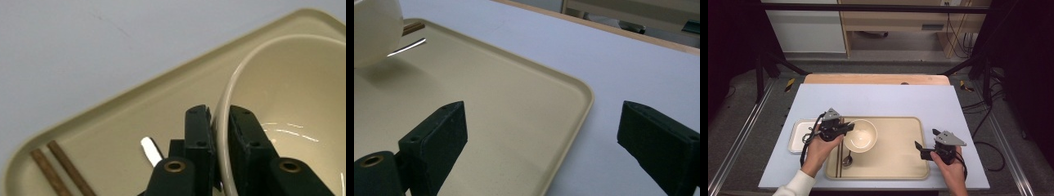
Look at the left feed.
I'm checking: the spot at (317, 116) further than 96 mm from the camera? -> Yes
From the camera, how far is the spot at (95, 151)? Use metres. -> Around 0.188 m
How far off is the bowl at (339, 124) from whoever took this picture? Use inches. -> Around 5.1 in
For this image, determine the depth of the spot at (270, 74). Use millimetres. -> Around 120 mm
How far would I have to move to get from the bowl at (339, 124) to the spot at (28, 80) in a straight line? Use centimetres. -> Around 23.7 cm
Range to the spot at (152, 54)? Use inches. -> Around 10.2 in
